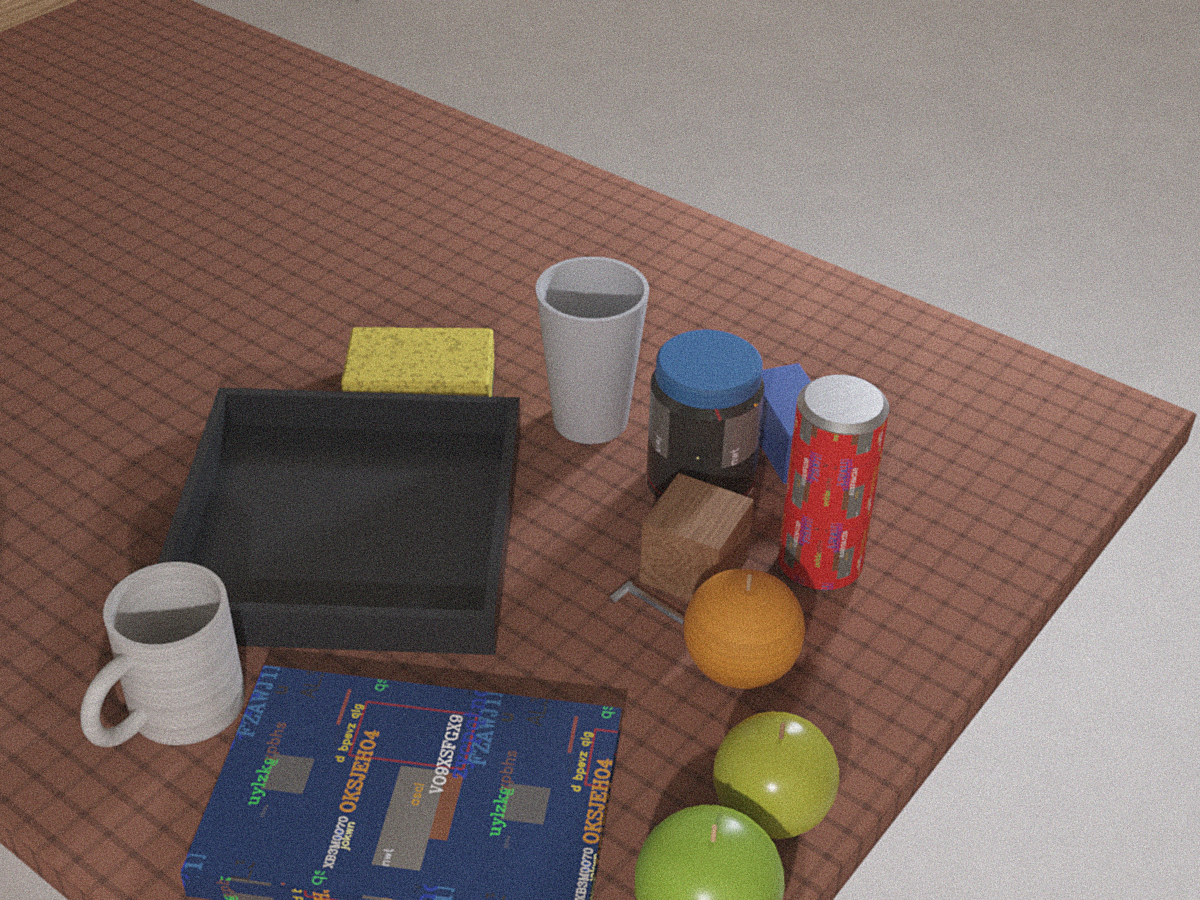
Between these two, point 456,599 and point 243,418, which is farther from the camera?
point 243,418

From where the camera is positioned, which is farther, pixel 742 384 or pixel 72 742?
pixel 742 384

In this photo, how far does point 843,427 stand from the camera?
0.901m

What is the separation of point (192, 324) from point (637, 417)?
0.346 m

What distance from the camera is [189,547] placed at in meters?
0.999

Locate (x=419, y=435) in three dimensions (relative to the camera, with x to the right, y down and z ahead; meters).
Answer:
(-0.123, -0.010, 1.091)

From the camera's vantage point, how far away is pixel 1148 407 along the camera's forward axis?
113.2cm

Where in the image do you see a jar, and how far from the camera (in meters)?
(705, 412), 0.979 meters

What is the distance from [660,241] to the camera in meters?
1.286

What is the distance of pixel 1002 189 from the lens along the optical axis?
261.4 centimetres

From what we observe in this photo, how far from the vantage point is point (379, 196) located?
1.332m

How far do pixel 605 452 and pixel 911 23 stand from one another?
88.13 inches

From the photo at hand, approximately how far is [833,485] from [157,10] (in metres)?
0.995

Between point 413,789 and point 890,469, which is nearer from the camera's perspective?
point 413,789

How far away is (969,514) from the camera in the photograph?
3.422 ft

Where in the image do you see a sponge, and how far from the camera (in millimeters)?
[420, 361], 1102 millimeters

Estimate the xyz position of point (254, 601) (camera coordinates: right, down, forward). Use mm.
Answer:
(-210, 92, 969)

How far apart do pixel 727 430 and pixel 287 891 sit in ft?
1.249

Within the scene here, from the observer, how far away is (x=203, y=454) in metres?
1.031
